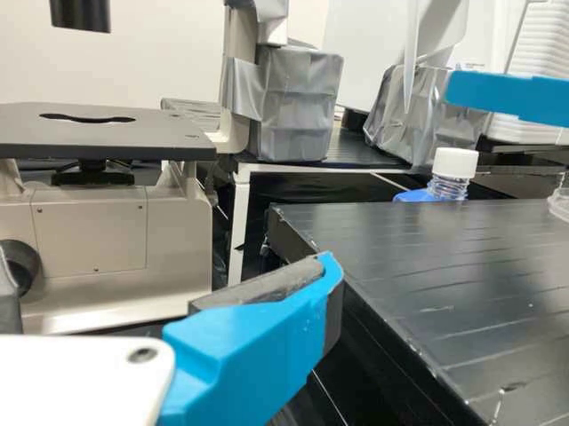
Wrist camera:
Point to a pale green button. I can't spot any pale green button.
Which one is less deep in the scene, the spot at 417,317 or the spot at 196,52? The closer one is the spot at 417,317.
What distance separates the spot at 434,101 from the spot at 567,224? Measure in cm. I'd say 18.5 cm.
